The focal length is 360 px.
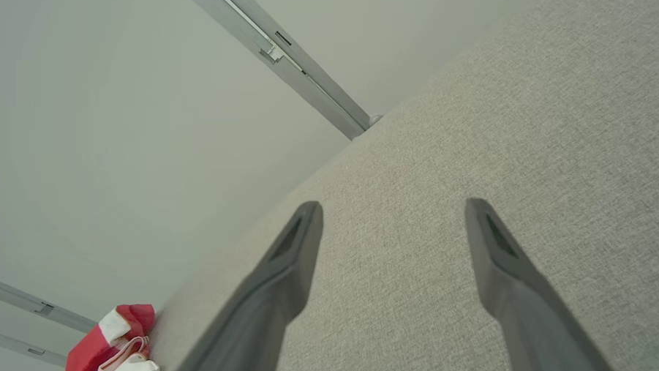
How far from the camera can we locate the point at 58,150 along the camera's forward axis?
2.670 feet

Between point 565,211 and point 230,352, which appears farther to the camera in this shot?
point 565,211

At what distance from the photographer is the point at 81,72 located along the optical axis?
72.0 centimetres

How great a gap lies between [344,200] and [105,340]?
0.41 meters

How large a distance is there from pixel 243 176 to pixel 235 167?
0.03 metres

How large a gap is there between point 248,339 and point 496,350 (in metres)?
0.15

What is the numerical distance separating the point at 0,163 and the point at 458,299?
39.21 inches

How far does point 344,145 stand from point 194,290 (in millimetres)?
411

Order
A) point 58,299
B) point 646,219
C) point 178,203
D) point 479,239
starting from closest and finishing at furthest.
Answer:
point 479,239
point 646,219
point 178,203
point 58,299

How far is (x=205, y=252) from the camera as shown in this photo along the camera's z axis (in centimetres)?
98.1

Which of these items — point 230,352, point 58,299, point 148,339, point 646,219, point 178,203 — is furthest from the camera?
point 58,299

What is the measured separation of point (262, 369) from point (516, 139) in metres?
0.23

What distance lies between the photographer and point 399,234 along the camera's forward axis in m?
0.27

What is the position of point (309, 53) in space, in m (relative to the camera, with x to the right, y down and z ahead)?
(-0.035, -0.255, 0.703)

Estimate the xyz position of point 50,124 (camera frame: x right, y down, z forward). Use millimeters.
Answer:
(-548, -122, 779)

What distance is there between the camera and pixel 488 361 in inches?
6.68

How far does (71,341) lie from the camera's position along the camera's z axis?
1.07m

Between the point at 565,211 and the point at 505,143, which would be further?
the point at 505,143

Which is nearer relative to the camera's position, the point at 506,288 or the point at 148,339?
the point at 506,288

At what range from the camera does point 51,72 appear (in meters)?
0.72

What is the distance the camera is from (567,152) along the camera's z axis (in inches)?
7.77

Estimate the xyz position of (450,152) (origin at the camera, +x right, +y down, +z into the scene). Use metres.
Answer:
(0.099, -0.027, 0.281)

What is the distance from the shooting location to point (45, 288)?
3.445 ft
